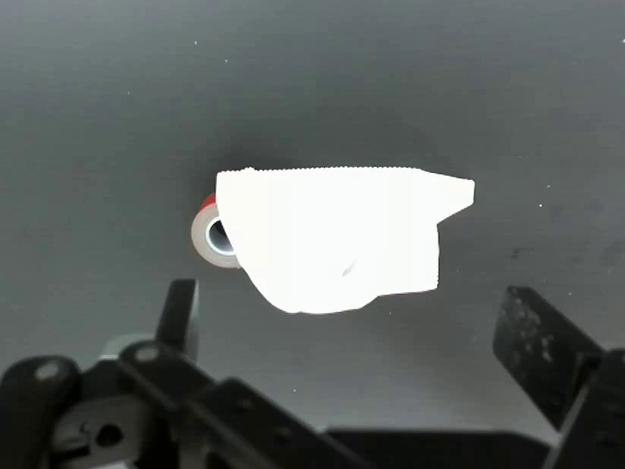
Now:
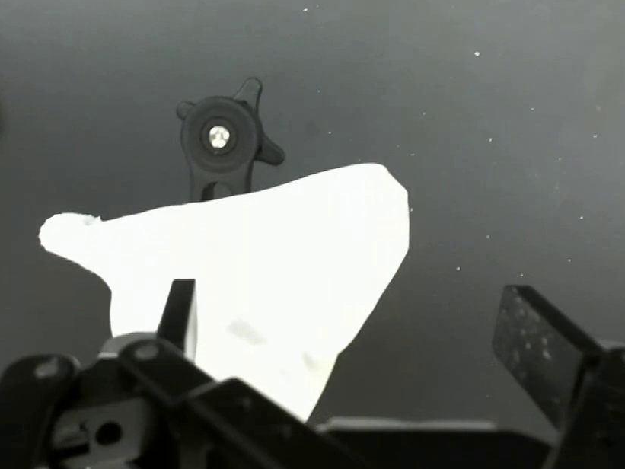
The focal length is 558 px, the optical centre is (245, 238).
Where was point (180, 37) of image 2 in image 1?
[472, 107]
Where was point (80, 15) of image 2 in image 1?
[355, 111]
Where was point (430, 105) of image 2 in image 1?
out of view
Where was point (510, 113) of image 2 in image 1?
out of view
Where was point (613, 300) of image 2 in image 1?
out of view
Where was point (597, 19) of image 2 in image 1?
out of view
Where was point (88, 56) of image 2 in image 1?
[370, 149]
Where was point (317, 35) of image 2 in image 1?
out of view
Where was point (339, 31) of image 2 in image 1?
out of view
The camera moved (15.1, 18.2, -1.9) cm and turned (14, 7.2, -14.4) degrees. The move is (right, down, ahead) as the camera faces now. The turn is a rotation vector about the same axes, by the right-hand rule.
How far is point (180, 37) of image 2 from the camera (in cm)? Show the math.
Same point in image 1: (472, 107)
Lens distortion: small
Corrected for the turn = (472, 107) rotated by (-14, -7.2, 14.4) degrees = (399, 295)
Shift in y = 295 - 37 = 258 px
Pixels from centre = 295 - 238 = 57 px
Depth = (focal length * move down - pixels from centre * move ahead) / shift = (558 * 18.2 - 57 * (-1.9)) / 258 = (10155.6 - (-108.3)) / 258 = 10263.9 / 258 = 39.8 cm
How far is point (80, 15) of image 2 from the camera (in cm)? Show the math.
Same point in image 1: (355, 111)
Lens distortion: small
Corrected for the turn = (355, 111) rotated by (-14, -7.2, 14.4) degrees = (293, 271)
Shift in y = 271 - 15 = 256 px
Pixels from centre = 271 - 238 = 33 px
Depth = (focal length * move down - pixels from centre * move ahead) / shift = (558 * 18.2 - 33 * (-1.9)) / 256 = (10155.6 - (-62.7)) / 256 = 10218.3 / 256 = 39.9 cm
